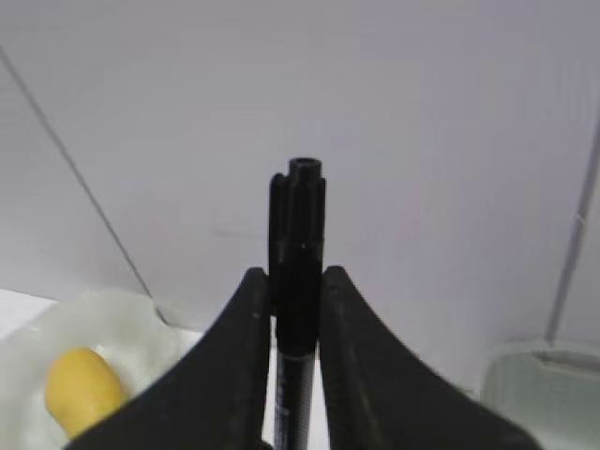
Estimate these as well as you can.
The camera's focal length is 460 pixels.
Give a pixel on any basket, and its distance along the optical axis in m. (544, 384), 0.39 meters
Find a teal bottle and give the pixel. No teal bottle in view, so I can't say.
Compute the norm of the vector from the point at (182, 167) to the mango at (82, 388). No need to be exact. 0.25 meters.
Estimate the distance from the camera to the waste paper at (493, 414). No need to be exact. I can't find the waste paper in this picture.
